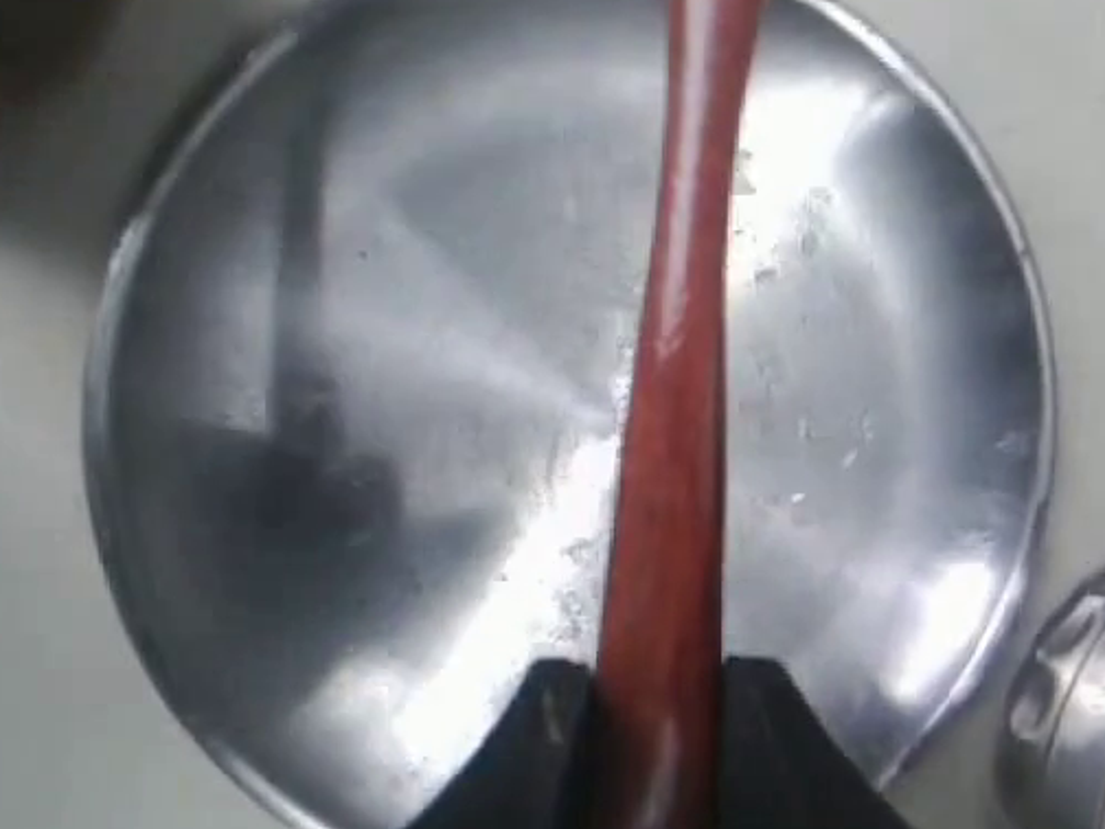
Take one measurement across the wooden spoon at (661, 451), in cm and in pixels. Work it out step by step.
Physical size: about 1.1 cm
Opposite edges: (623, 449), (724, 455)
Size in pixels = sqrt((724 - 623)^2 + (455 - 449)^2) = 101 px
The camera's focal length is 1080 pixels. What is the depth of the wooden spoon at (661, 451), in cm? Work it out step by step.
Depth = focal length * physical size / size in pixels = 1080 * 1.1 / 101 = 11.8 cm
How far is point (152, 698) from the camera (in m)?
0.210
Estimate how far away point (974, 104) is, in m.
0.261
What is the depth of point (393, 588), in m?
0.223
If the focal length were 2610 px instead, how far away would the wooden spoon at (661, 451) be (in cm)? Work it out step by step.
Depth = focal length * physical size / size in pixels = 2610 * 1.1 / 101 = 28.4 cm
